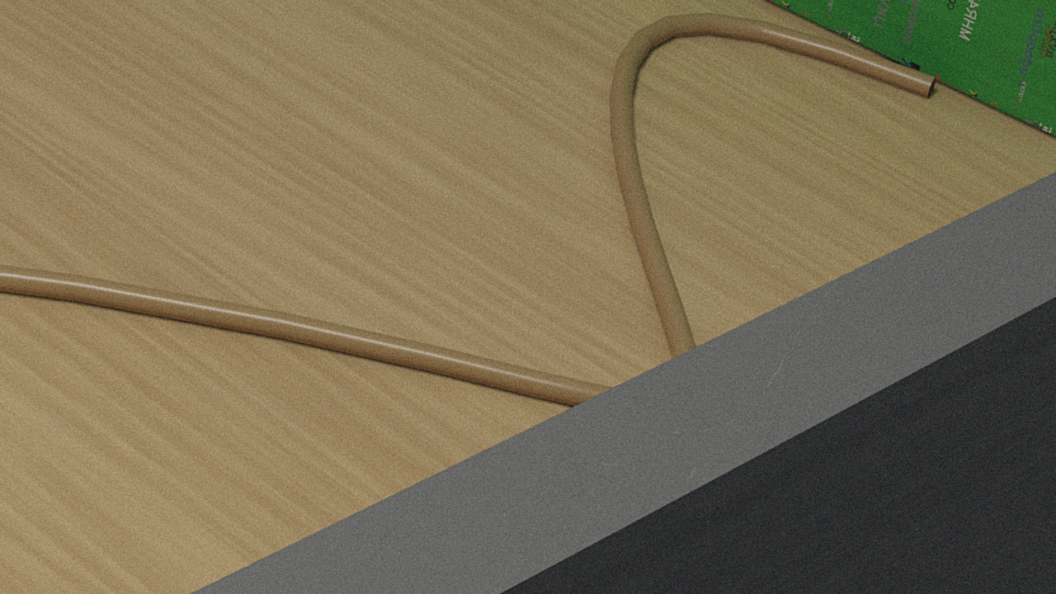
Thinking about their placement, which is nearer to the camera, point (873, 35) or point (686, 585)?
point (686, 585)

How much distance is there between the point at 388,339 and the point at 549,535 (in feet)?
0.953

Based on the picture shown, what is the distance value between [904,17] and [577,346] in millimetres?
171

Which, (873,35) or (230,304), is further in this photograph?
(873,35)

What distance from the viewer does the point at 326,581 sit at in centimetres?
35.5

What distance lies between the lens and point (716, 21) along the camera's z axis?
2.639 ft

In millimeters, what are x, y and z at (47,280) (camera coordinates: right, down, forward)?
(-98, -3, 656)

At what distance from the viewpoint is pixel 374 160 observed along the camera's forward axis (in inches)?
28.65

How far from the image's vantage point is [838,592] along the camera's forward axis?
42.8 centimetres

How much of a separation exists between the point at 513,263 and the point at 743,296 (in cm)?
5.1

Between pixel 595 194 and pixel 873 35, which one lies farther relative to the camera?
pixel 873 35

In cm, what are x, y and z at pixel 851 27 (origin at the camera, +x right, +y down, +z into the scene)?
(8.2, -6.8, 81.4)

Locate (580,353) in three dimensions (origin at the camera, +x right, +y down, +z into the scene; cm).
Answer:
(1.1, 1.2, 67.5)

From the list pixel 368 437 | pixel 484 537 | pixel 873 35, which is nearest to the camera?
pixel 484 537

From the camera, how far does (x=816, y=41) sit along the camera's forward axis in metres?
0.803

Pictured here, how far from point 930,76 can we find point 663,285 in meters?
0.136

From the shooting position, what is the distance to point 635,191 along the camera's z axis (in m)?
0.725

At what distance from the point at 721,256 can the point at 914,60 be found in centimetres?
11.5

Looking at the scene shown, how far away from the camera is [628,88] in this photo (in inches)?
30.16

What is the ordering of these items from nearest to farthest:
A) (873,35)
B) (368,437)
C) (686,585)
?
(686,585)
(368,437)
(873,35)

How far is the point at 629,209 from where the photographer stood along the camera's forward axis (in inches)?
28.39

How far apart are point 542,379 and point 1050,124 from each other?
193 mm

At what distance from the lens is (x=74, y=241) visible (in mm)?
679
